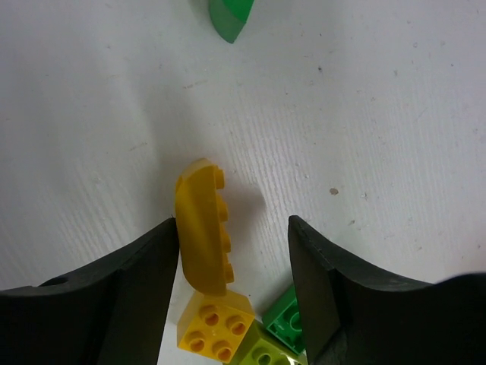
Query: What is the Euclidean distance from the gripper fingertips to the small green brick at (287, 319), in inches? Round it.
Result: 3 inches
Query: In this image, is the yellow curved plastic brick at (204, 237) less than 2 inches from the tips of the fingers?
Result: yep
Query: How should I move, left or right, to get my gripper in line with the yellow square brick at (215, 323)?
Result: left
